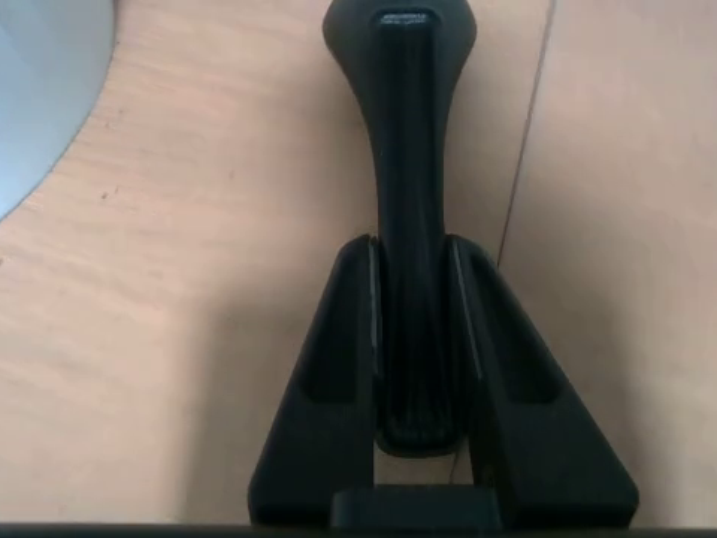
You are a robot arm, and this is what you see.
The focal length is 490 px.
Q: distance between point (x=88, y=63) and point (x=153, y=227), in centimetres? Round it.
6 centimetres.
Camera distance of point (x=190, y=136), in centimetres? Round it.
16 centimetres.
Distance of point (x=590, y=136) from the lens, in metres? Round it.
0.15 metres.
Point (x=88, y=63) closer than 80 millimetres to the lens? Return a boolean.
False
